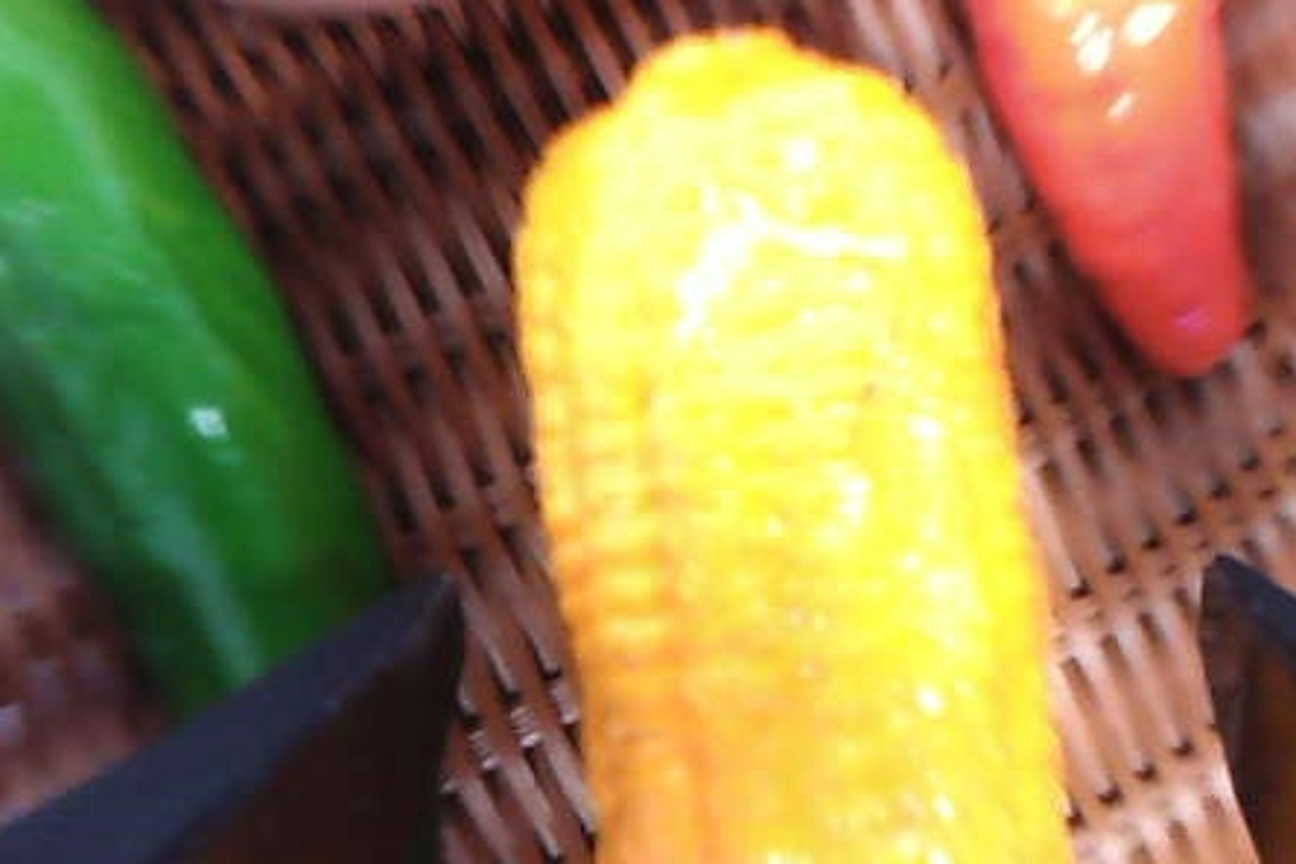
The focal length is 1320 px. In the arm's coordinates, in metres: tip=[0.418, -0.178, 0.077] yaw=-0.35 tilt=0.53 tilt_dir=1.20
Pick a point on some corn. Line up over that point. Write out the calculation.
Corn: pixel (786, 547)
Going straight down, the gripper lands at: (847, 600)
Error right in the picture ≈ -0.006 m
Error up in the picture ≈ 0.004 m
Picture right, in the arm's axes = (cos(yaw), sin(yaw)) = (cos(-0.35), sin(-0.35)) = (0.939, -0.343)
Picture up, in the arm's axes = (-sin(yaw), cos(yaw)) = (0.343, 0.939)
Move = error right × picture right + error up × picture up = -0.006 × (0.939, -0.343) + 0.004 × (0.343, 0.939) = (-0.004, 0.006) m
New position = tip + move = (0.418, -0.178) + (-0.004, 0.006) = (0.414, -0.172) m
Distance to move = √((-0.004)² + 0.006²) = 0.007 m
Lined up before moving (within 0.02 m)? 0.007 < 0.02, so yes
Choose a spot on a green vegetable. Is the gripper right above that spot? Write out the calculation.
Green vegetable: pixel (86, 337)
Going straight down, the gripper lands at: (847, 600)
Error right in the picture ≈ -0.078 m
Error up in the picture ≈ 0.026 m
Picture right, in the arm's axes = (cos(yaw), sin(yaw)) = (cos(-0.35), sin(-0.35)) = (0.939, -0.343)
Picture up, in the arm's axes = (-sin(yaw), cos(yaw)) = (0.343, 0.939)
Move = error right × picture right + error up × picture up = -0.078 × (0.939, -0.343) + 0.026 × (0.343, 0.939) = (-0.064, 0.051) m
New position = tip + move = (0.418, -0.178) + (-0.064, 0.051) = (0.354, -0.127) m
Distance to move = √((-0.064)² + 0.051²) = 0.082 m
Lined up (within 0.02 m)? 0.082 ≥ 0.02, so no
